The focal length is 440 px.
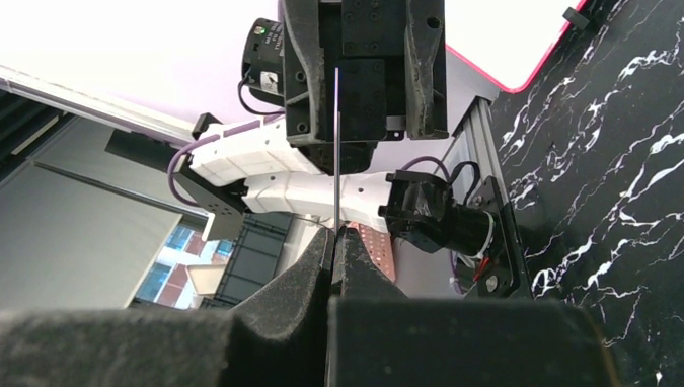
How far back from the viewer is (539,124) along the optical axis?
54.4cm

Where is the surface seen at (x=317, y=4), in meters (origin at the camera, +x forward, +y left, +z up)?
(0.235, 0.013, 0.102)

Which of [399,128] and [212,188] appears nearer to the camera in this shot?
[399,128]

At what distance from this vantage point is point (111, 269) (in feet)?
9.32

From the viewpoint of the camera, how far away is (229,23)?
746 millimetres

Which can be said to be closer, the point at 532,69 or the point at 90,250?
the point at 532,69

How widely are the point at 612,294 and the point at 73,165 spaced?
3611mm

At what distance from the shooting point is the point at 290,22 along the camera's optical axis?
23.1 centimetres

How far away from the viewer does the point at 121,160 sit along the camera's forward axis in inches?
133.25

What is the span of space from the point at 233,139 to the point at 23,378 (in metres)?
0.49

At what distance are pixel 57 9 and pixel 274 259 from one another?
2201 mm

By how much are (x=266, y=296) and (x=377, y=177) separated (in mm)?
468

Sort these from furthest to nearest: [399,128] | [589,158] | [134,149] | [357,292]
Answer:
[134,149] → [589,158] → [399,128] → [357,292]

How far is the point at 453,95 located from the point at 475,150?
0.417 feet

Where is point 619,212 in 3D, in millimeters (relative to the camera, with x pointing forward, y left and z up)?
(364, -238, -16)

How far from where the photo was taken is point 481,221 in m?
0.55

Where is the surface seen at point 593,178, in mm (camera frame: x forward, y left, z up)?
(411, -242, 14)

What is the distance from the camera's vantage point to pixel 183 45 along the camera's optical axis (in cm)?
78.7

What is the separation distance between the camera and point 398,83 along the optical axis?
25.1 centimetres

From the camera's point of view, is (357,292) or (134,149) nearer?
(357,292)

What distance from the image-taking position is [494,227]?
551 mm

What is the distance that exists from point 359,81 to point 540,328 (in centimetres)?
21.9

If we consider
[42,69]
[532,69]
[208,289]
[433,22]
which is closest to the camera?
[433,22]
